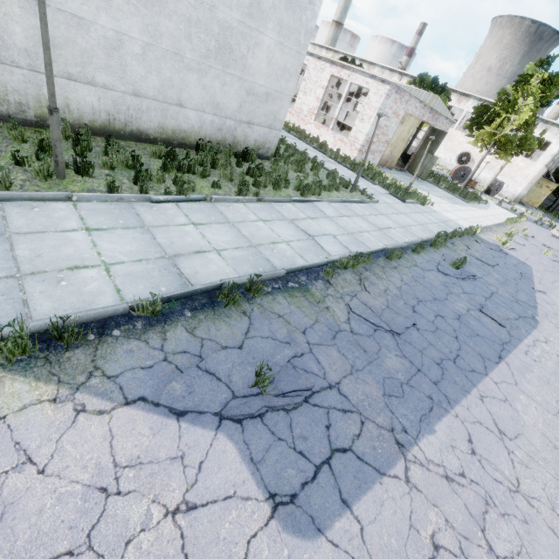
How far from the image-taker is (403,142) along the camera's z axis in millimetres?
22812

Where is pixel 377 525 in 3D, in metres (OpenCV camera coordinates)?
(1.02, 2.55, 2.90)

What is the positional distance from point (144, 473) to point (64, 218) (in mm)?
4458

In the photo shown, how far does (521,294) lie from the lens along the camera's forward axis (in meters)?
10.2

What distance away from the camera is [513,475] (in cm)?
395

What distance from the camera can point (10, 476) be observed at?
7.45ft

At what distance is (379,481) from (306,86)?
2560cm

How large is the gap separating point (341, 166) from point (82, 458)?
59.6 ft

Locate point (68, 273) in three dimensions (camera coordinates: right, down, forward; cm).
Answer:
(-303, -8, 402)

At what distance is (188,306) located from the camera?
4316 mm

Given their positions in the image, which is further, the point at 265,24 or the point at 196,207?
the point at 265,24

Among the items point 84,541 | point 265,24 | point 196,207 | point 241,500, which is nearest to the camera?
point 84,541

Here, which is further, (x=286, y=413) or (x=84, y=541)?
(x=286, y=413)

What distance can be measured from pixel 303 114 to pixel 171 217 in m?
20.8

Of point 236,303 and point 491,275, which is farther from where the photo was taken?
point 491,275

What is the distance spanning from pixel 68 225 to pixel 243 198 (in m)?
4.31

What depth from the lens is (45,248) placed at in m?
4.23

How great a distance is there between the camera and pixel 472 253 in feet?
39.7

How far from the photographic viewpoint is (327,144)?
66.6 feet

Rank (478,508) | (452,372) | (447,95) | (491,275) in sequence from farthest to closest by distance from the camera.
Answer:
(447,95) → (491,275) → (452,372) → (478,508)

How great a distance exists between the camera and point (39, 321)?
319cm

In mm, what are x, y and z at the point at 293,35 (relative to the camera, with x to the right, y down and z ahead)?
(500, -8475, 9703)

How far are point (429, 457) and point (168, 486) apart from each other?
3.26 m
